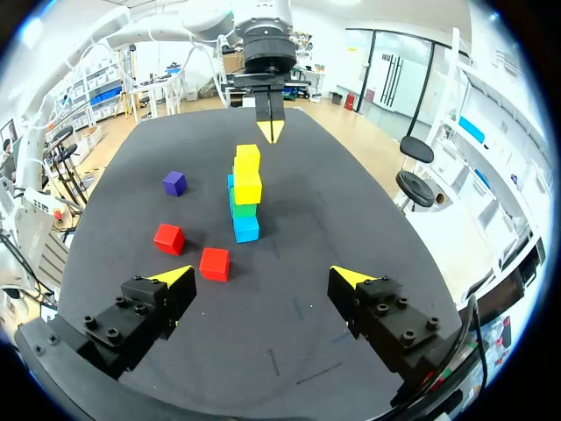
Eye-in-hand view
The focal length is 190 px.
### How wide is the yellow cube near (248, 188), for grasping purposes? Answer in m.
Approximately 0.030 m

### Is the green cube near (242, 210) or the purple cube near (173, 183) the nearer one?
The green cube

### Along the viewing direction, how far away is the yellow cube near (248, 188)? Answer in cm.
Approximately 20.6 cm

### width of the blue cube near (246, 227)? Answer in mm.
Approximately 32 mm

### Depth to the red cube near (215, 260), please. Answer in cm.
Approximately 19.8 cm

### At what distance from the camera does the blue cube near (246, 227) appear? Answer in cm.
Approximately 23.9 cm

